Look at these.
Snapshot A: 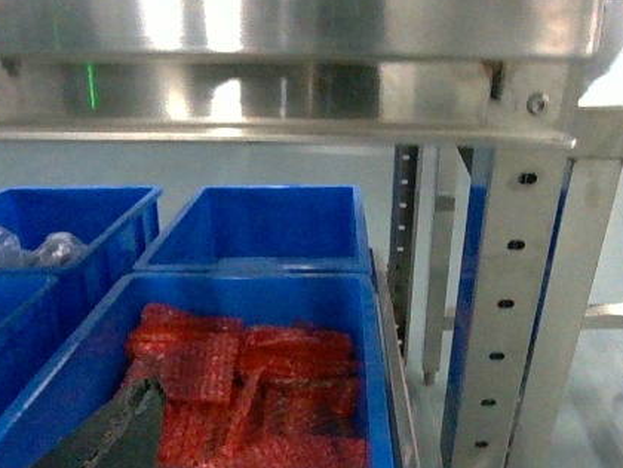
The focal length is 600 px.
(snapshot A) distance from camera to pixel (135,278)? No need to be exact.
854 mm
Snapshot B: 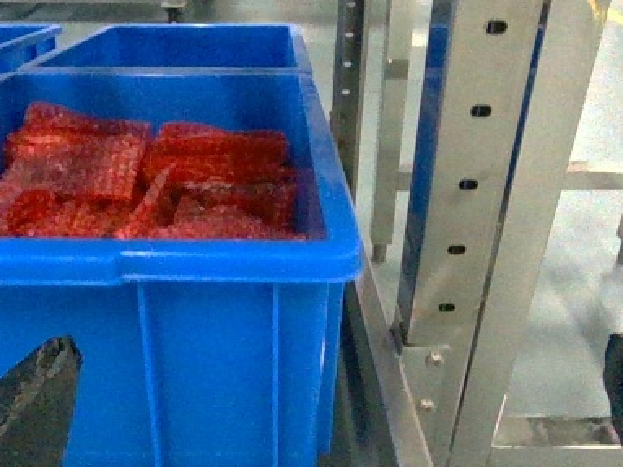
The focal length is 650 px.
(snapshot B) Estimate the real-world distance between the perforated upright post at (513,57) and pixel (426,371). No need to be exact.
248 mm
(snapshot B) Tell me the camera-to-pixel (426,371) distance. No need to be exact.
509 mm
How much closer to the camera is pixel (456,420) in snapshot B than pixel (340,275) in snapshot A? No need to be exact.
307 mm
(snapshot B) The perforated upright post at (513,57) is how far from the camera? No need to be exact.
374 mm
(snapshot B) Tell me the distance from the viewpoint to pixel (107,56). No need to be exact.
1076 mm
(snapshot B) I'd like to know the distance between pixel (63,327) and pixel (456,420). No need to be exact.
350 mm
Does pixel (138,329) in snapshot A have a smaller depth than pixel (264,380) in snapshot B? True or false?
False
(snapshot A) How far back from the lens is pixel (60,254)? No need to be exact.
1183 mm
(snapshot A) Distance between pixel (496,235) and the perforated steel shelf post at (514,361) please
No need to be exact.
120 mm
